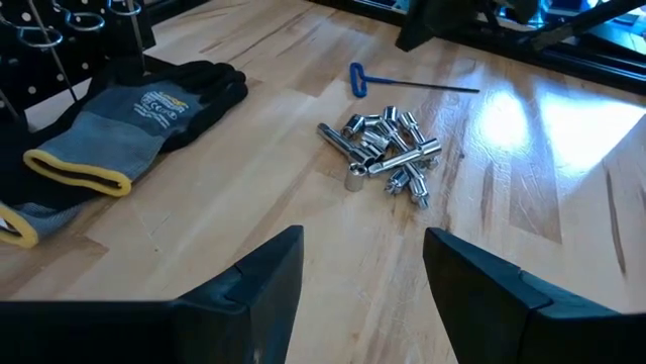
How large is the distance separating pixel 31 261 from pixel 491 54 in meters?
0.608

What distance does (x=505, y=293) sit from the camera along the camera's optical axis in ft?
0.204

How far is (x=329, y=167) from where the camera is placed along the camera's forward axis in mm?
302

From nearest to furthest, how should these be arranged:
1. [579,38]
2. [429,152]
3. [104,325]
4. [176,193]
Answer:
1. [104,325]
2. [176,193]
3. [429,152]
4. [579,38]

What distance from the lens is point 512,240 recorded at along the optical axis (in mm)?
268

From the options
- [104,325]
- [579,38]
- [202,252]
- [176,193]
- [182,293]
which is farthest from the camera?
[579,38]

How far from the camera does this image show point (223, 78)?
1.142 ft

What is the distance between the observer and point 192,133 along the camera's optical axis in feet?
0.985

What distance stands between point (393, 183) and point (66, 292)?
0.242 m

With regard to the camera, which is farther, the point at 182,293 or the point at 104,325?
the point at 182,293

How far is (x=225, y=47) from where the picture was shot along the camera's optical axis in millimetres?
437

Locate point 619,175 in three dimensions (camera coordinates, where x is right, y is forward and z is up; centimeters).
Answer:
(31.0, 34.2, 1.1)

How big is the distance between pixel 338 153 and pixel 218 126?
122mm

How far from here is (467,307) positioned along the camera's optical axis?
7.5cm

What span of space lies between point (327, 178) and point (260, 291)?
229 mm

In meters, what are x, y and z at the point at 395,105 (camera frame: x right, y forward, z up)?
(0.082, 0.385, 0.094)

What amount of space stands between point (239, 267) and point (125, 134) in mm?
250

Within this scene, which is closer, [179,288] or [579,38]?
[179,288]

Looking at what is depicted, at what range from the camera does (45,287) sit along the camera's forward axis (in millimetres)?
201

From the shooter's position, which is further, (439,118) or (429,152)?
(439,118)

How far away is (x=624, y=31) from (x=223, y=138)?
26.50 inches

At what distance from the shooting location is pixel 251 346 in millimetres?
60

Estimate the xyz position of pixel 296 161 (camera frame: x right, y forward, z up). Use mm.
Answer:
(-27, 303, 22)
